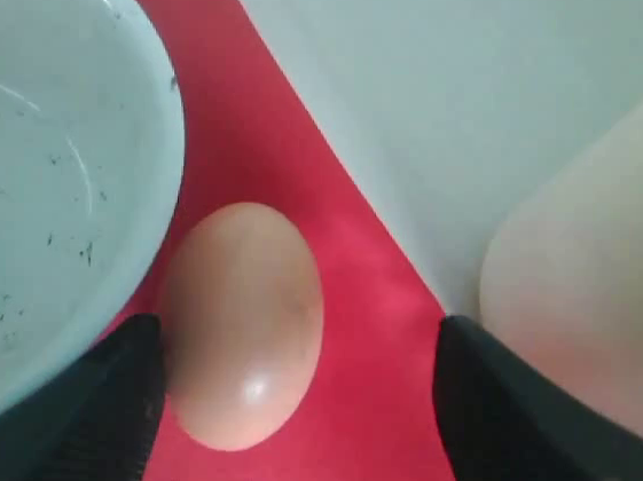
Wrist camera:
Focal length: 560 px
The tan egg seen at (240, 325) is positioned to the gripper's left.
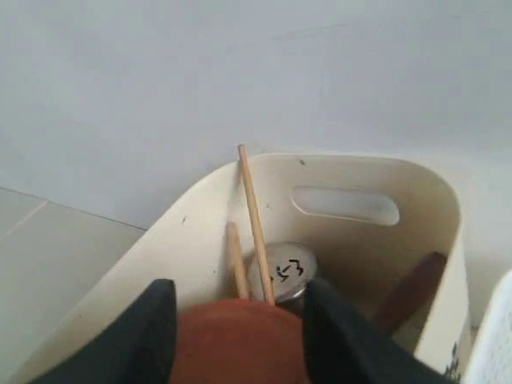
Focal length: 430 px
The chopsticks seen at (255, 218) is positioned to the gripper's right.
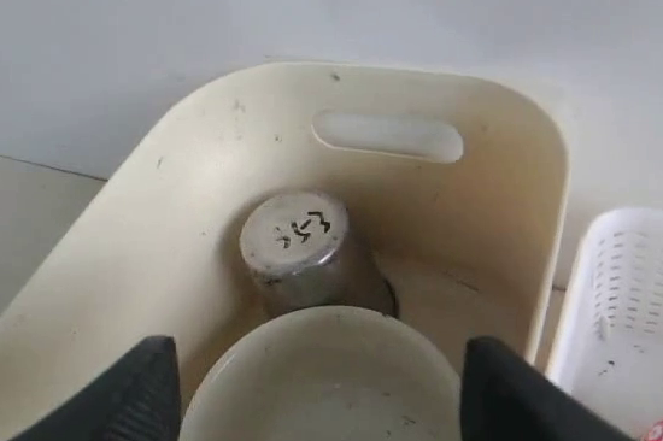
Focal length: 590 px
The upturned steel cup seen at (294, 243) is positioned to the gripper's left.
